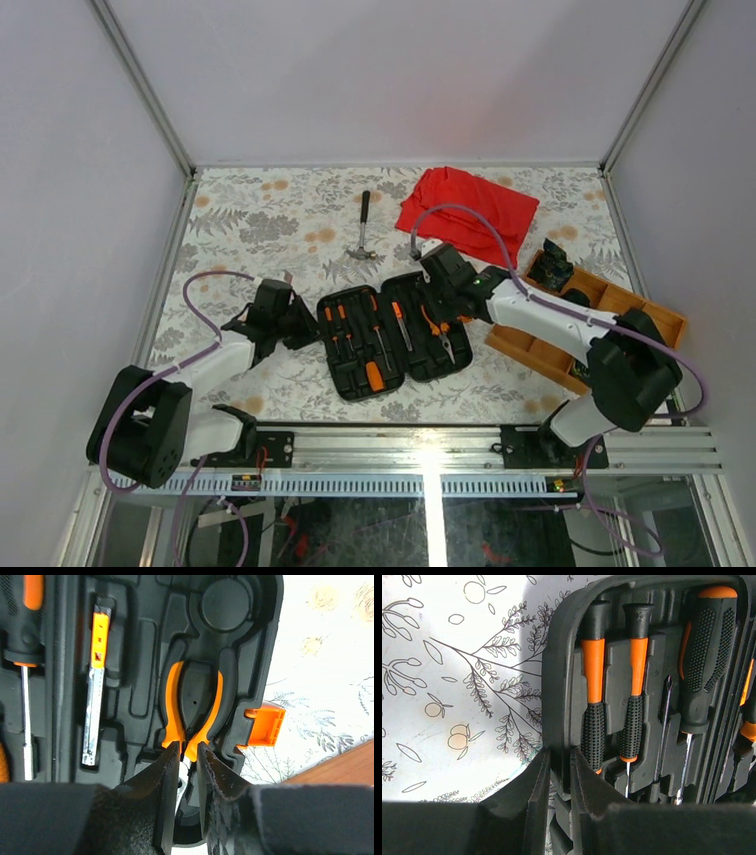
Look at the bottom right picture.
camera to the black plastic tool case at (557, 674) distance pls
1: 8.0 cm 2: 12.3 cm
2
